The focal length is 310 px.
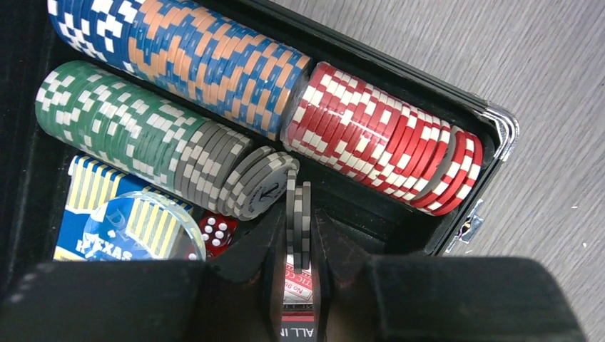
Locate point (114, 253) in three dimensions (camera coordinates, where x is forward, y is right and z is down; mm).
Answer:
(163, -100, 44)

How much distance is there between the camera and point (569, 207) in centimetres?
16.2

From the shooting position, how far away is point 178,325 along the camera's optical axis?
0.120 feet

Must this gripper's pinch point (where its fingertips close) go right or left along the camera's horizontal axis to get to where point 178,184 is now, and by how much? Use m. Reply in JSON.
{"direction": "left", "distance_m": 0.051}

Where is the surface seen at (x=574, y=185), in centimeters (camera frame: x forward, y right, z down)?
(15.8, 14.1, 0.7)

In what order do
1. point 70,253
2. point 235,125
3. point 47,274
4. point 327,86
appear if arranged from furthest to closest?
point 70,253
point 235,125
point 327,86
point 47,274

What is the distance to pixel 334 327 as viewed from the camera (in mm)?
65

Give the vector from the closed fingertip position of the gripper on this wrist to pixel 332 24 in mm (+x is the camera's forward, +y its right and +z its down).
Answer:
(2, 18, -91)

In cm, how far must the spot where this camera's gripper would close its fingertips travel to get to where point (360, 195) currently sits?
3.6

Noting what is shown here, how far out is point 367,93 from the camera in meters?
0.120

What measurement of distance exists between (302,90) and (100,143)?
3.56 inches

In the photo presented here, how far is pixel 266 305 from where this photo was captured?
0.090 meters

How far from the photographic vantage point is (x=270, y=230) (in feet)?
0.342

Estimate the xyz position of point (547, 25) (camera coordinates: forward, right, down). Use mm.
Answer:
(141, 113, -68)

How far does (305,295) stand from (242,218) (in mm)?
56

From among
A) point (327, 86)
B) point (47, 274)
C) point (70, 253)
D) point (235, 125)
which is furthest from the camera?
point (70, 253)

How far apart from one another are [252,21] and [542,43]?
0.440 feet

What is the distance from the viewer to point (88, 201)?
6.35 inches

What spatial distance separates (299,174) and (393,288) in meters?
0.130

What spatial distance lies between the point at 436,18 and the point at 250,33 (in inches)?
3.53

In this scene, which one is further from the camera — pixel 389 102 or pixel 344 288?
pixel 389 102

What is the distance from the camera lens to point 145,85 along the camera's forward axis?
0.147 m

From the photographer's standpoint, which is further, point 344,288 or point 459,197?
point 459,197

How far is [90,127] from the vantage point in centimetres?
13.0

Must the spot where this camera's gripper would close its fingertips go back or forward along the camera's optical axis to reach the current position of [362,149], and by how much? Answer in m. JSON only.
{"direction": "back", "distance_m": 0.031}

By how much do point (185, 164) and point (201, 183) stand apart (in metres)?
0.010

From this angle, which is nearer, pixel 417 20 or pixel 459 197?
pixel 459 197
